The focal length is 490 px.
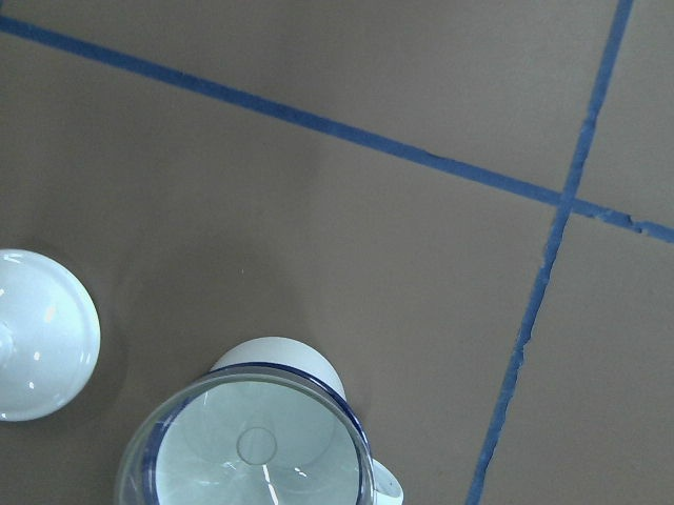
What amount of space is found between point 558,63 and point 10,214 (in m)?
0.413

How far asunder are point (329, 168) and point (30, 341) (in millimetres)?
240

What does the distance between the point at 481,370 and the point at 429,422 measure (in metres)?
0.055

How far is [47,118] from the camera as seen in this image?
0.344m

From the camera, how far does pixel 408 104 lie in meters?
0.360

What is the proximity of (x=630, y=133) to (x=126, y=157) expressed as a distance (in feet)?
1.229

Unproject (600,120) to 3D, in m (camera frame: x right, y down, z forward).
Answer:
(0.199, -0.102, 0.370)

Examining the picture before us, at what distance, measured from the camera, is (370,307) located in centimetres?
36.2

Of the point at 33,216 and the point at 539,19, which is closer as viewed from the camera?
the point at 33,216

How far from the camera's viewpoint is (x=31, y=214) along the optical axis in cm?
34.4

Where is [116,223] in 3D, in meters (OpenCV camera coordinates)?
(-0.157, -0.023, 0.348)

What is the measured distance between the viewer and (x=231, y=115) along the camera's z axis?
0.354 meters

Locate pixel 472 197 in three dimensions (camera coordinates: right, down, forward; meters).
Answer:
(0.100, -0.043, 0.365)

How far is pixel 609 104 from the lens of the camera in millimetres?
370

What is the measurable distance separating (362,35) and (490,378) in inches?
10.69

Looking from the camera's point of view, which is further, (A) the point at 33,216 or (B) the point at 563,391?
(B) the point at 563,391

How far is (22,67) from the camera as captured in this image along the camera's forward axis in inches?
13.48

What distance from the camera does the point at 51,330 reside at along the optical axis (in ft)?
1.109

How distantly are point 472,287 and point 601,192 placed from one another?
0.405 feet

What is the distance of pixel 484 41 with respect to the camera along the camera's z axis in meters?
0.365

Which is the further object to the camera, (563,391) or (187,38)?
(563,391)
